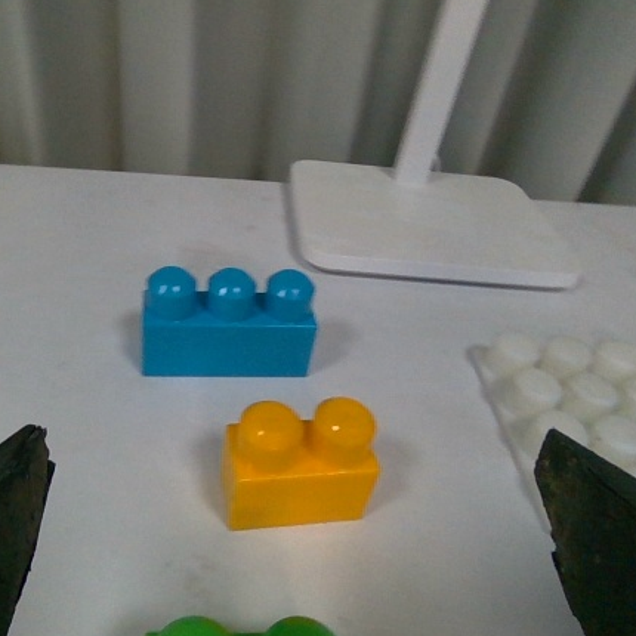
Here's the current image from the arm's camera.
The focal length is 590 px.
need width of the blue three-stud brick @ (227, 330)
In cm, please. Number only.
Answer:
6.3
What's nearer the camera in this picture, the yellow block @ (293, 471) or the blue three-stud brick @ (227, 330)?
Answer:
yellow block
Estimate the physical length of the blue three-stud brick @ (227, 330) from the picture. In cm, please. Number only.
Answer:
9.4
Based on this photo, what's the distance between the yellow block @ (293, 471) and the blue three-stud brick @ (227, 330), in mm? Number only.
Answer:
100
